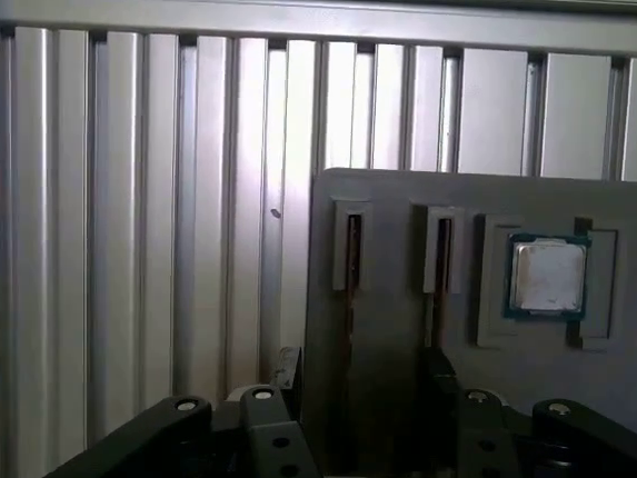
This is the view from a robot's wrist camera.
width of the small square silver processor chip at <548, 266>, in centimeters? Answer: approx. 3.2 centimeters
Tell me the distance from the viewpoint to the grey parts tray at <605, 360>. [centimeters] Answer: approx. 20.1 centimeters
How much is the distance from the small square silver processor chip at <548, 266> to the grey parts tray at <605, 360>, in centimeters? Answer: approx. 5.9 centimeters
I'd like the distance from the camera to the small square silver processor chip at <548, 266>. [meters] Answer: approx. 0.186 meters
